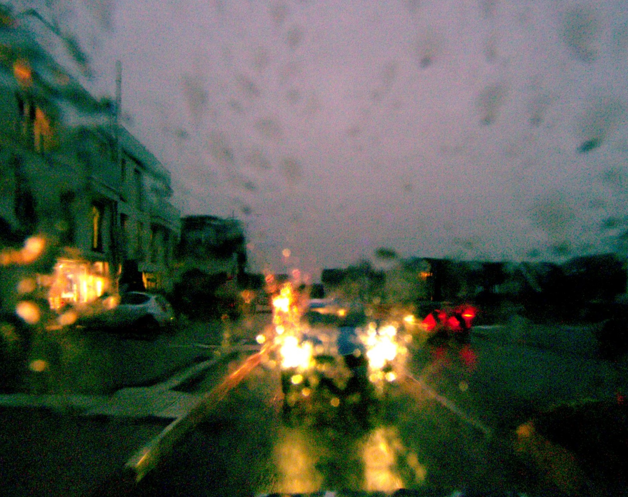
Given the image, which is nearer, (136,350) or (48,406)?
(48,406)

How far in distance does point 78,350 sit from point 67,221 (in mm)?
9045

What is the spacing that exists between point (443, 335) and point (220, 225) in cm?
3479

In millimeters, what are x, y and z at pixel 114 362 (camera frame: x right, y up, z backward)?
(-4603, -2649, -8644)

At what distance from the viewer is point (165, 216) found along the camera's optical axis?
90.2ft

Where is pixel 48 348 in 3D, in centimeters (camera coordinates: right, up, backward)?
(-738, -280, -1052)

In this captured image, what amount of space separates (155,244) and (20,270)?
1371 centimetres

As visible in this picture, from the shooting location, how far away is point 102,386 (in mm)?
6393

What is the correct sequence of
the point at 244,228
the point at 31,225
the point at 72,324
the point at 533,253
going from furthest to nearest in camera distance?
the point at 244,228 > the point at 533,253 > the point at 31,225 > the point at 72,324

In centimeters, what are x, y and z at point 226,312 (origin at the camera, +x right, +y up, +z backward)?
(-542, -402, -2343)

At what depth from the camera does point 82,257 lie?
56.8ft

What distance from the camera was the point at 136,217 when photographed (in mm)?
23843

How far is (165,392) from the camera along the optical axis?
6.05 metres

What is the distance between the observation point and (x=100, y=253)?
63.7 feet

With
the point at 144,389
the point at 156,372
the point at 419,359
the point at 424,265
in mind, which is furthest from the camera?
the point at 424,265

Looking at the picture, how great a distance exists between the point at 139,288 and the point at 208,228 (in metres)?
18.5

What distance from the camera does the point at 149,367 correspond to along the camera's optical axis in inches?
322

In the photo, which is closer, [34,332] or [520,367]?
[520,367]

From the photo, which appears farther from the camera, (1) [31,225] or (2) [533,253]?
(2) [533,253]

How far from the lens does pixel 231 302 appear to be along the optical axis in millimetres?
23614

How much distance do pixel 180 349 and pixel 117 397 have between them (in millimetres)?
5369

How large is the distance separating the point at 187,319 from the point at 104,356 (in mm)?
7594

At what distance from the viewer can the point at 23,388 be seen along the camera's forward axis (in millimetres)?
6139
